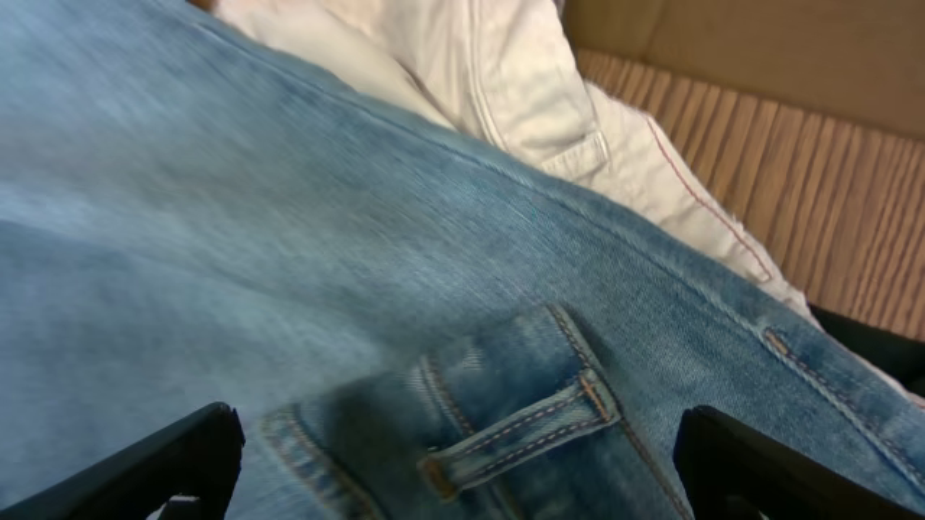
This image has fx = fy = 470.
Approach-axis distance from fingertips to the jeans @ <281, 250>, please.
7.1 cm
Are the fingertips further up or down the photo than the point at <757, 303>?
down
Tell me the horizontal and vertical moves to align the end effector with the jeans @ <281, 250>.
left by 5.9 cm, up by 0.9 cm
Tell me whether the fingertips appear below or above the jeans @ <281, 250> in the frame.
below
